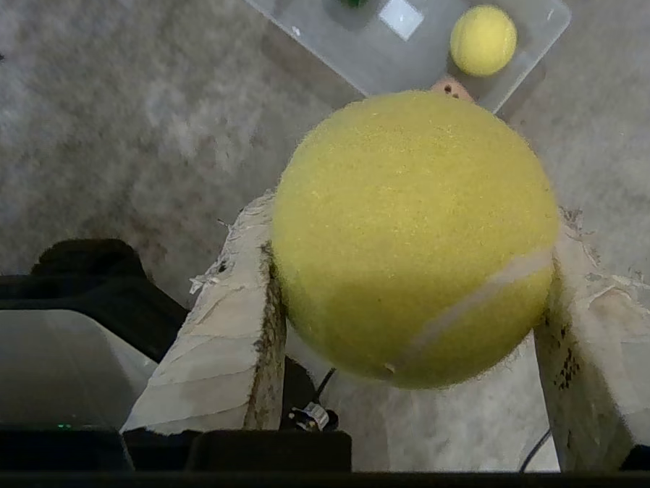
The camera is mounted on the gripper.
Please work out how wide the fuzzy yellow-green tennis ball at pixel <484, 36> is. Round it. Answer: 0.06 m
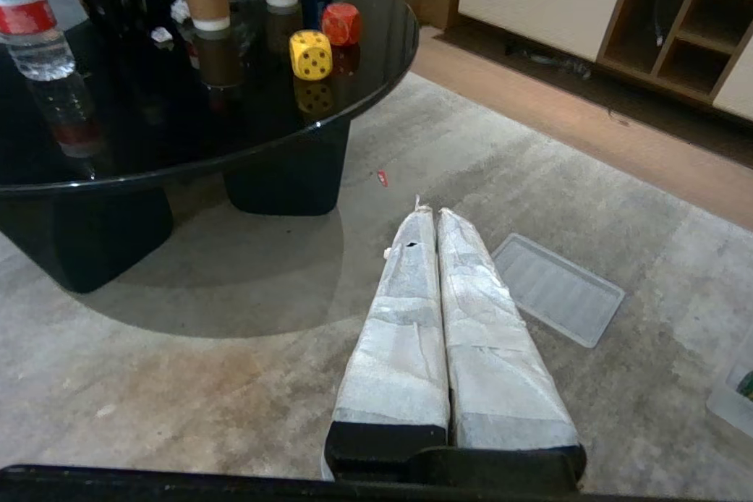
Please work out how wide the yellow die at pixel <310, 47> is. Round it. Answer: 0.06 m
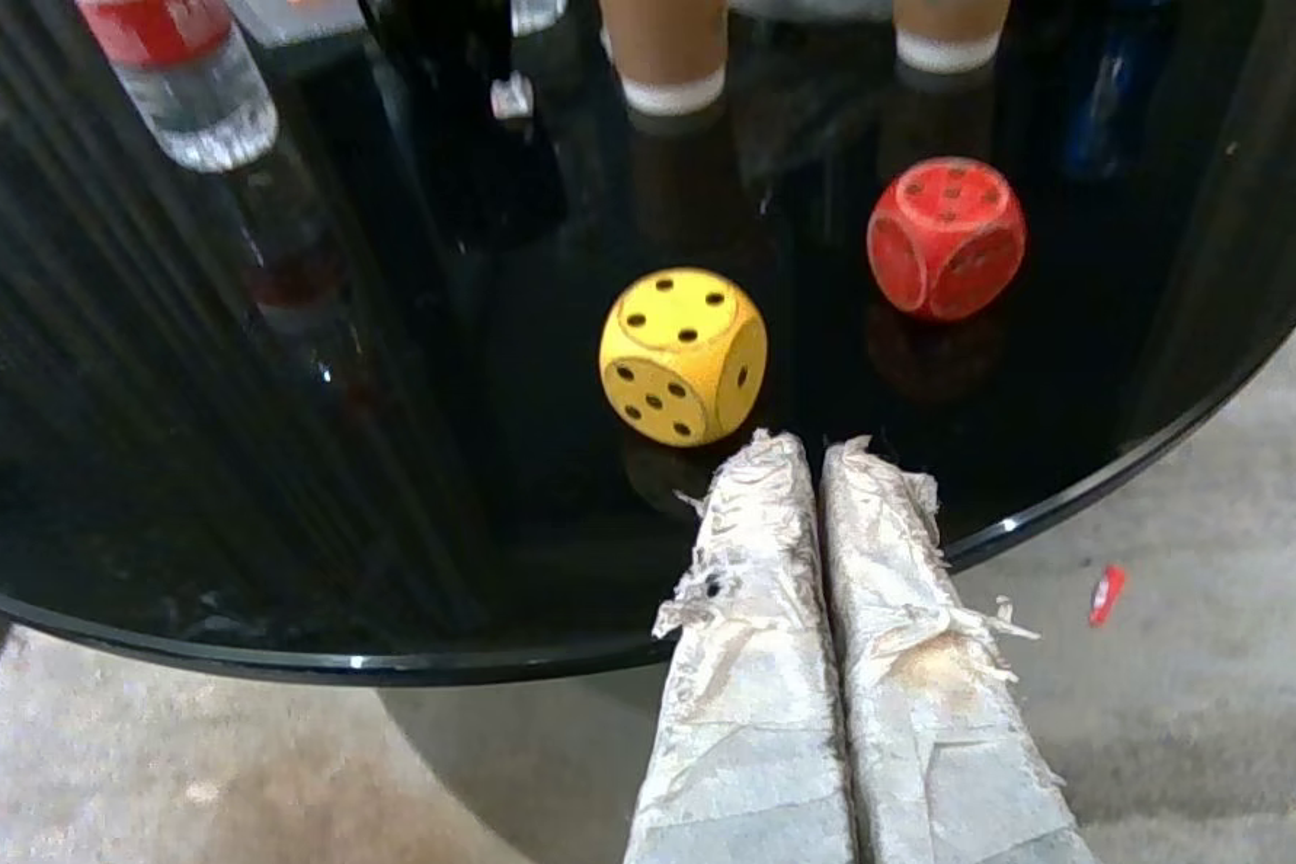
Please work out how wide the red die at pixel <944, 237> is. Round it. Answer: 0.06 m
